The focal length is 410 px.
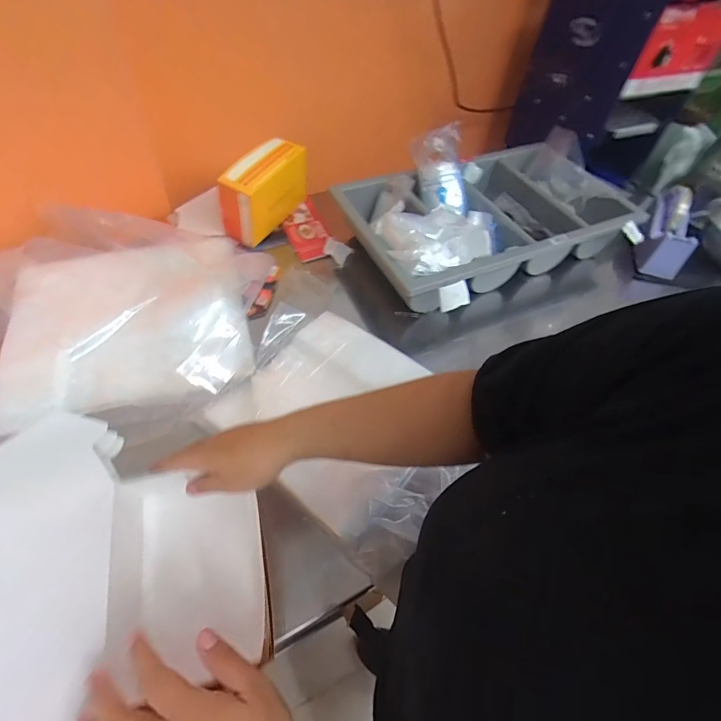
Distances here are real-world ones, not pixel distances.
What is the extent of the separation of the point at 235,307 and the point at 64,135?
0.535m

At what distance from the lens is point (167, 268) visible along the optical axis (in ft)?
2.061

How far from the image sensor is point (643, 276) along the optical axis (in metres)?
0.751

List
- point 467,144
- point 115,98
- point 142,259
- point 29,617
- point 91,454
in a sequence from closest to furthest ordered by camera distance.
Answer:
point 29,617 → point 91,454 → point 142,259 → point 115,98 → point 467,144

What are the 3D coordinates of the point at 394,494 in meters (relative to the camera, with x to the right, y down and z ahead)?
(0.038, 0.151, 0.460)

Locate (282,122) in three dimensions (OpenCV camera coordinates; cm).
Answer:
(-21.6, -65.8, 112.7)

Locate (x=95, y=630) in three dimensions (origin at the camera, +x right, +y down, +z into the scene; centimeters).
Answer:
(-20.5, 21.0, 31.7)

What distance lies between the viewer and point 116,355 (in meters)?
0.574

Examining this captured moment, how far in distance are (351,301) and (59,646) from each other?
53.8 centimetres

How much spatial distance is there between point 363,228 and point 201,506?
1.466 ft

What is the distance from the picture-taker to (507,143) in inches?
41.50

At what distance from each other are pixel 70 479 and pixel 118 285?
360 mm

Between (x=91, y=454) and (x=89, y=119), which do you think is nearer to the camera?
(x=91, y=454)

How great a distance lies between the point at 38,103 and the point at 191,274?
0.464 metres

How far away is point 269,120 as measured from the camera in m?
1.118

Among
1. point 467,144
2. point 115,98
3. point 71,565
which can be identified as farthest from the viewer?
point 467,144

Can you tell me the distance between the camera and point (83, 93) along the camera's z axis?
73.9cm

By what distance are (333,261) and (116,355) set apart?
37.2 centimetres

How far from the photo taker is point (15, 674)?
0.874ft

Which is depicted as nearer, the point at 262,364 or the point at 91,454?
the point at 91,454

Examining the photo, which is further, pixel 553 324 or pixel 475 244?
pixel 553 324

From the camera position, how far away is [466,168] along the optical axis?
0.761 meters

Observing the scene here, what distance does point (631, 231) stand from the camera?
0.701 m
